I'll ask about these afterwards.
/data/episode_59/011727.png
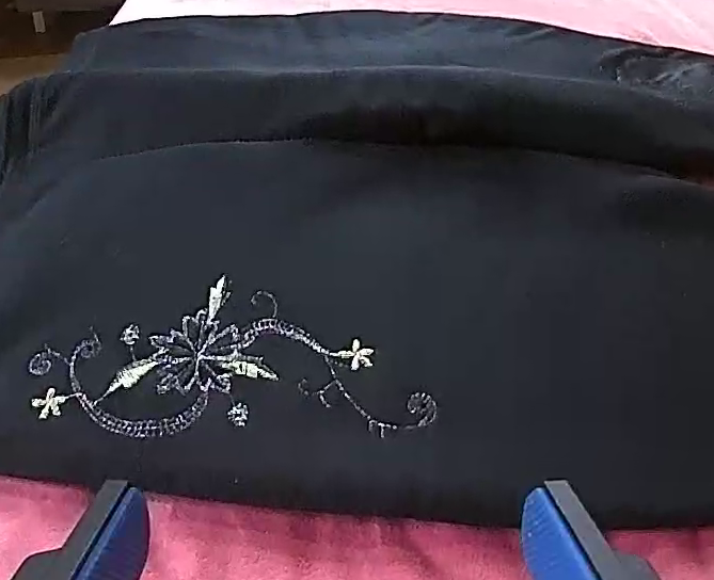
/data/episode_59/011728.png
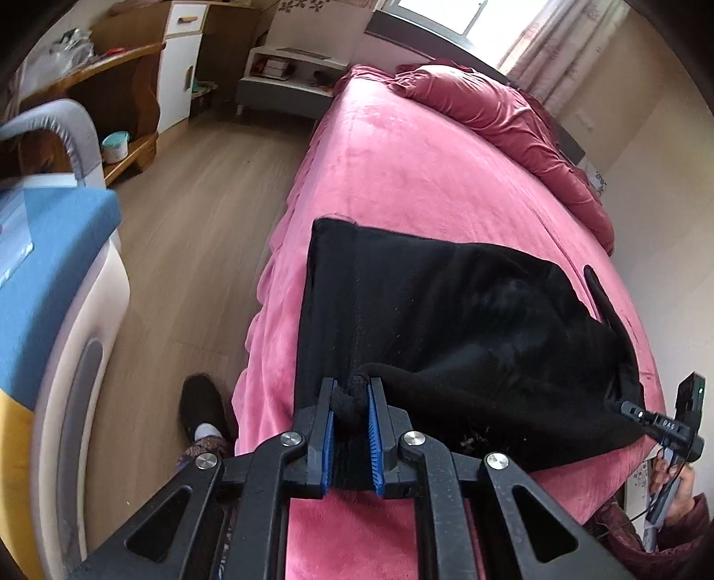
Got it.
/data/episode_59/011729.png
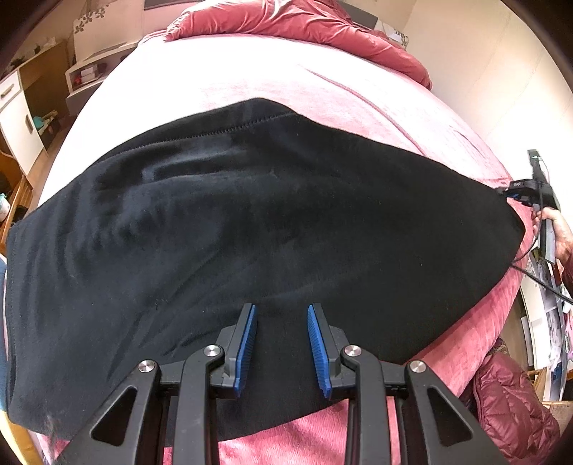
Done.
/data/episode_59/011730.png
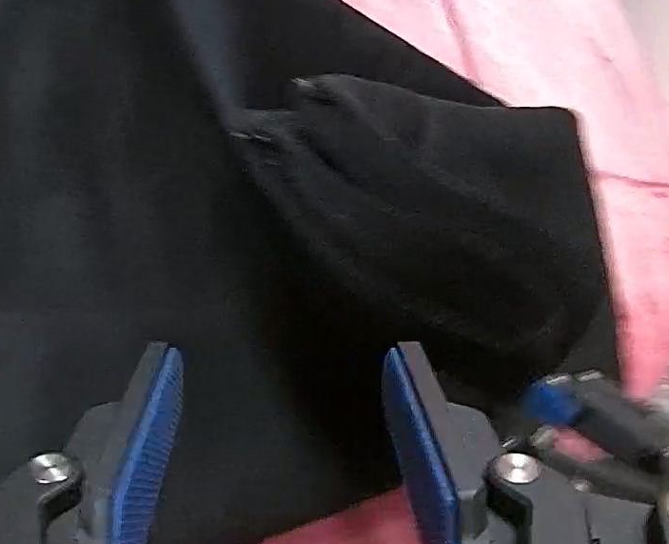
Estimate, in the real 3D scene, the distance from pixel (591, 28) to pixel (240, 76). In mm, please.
about 812 millimetres
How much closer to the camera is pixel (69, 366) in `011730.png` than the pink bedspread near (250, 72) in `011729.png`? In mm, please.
156 millimetres
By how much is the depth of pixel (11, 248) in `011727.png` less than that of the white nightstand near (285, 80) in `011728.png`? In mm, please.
799 millimetres
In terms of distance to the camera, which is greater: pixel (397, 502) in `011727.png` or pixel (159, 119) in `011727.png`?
pixel (159, 119) in `011727.png`
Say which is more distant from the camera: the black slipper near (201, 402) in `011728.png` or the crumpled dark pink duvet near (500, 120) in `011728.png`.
the crumpled dark pink duvet
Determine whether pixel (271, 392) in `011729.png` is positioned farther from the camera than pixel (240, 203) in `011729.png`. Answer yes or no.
no
